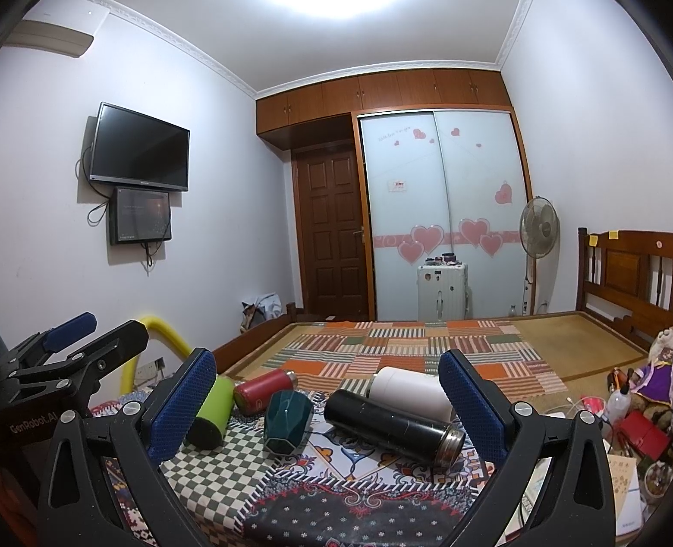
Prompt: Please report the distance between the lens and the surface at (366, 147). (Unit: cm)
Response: The depth is 220.9 cm.

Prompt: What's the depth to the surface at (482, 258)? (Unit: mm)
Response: It's about 2036 mm away.

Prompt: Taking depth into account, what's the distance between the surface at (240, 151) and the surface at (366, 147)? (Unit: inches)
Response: approx 44.9 in

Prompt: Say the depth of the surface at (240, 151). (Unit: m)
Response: Roughly 2.137 m.

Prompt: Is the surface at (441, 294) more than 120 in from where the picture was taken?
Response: nope

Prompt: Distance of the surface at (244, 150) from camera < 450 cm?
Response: yep

